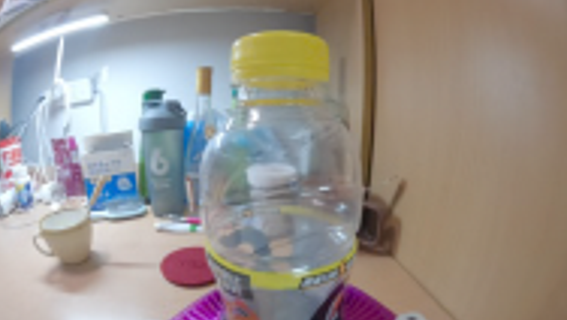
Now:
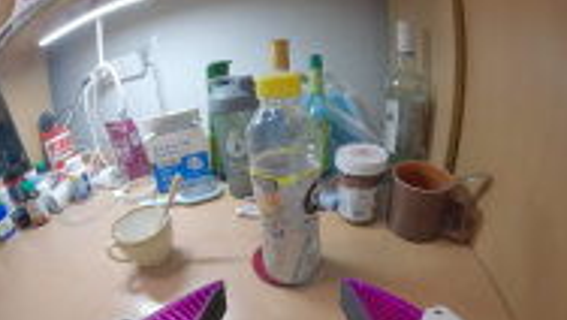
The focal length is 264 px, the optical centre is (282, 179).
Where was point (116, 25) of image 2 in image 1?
[74, 49]
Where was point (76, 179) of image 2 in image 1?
[20, 187]
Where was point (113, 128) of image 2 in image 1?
[57, 145]
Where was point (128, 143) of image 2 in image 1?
[68, 160]
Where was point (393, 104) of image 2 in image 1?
[307, 127]
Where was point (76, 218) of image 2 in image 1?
[16, 223]
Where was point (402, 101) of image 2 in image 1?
[315, 124]
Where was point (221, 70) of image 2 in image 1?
[155, 96]
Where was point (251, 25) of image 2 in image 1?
[190, 62]
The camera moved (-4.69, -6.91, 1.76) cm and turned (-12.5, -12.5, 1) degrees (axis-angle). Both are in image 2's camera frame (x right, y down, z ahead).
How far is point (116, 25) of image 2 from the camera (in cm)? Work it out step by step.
Match in image 1: (74, 49)
Lens distortion: too large to triangulate
Estimated depth: about 57.2 cm
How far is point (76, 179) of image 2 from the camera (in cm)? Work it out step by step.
Match in image 1: (20, 187)
Lens distortion: too large to triangulate
Estimated depth: about 49.7 cm
